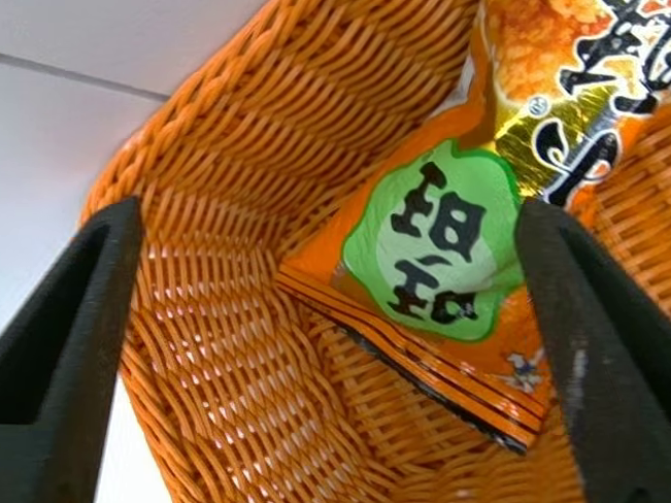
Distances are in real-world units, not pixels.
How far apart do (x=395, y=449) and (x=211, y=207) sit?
12.5cm

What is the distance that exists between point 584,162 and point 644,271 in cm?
8.3

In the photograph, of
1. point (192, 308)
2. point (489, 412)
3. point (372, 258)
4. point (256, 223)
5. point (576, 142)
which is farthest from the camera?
point (256, 223)

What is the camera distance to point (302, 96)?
0.816 feet

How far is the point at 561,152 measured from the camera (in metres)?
0.172

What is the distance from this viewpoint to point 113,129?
0.249m

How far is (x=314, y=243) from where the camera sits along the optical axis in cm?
24.9

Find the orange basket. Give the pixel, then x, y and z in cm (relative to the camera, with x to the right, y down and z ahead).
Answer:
[242,369], at (-3.8, 4.8, 27.1)

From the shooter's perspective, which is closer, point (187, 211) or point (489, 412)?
point (489, 412)

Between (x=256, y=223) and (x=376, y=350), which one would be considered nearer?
(x=376, y=350)

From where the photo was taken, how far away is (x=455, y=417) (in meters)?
0.266

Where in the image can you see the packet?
[531,153]

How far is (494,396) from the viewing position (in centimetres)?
23.9

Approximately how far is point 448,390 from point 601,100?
117mm

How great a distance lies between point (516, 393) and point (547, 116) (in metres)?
0.104

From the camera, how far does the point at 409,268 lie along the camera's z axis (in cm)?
20.8

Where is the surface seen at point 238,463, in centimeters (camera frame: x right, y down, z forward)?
(-3.7, 8.0, 25.0)

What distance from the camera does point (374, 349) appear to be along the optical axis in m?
0.257

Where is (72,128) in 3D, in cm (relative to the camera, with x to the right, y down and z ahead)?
(-9.6, -4.5, 23.6)
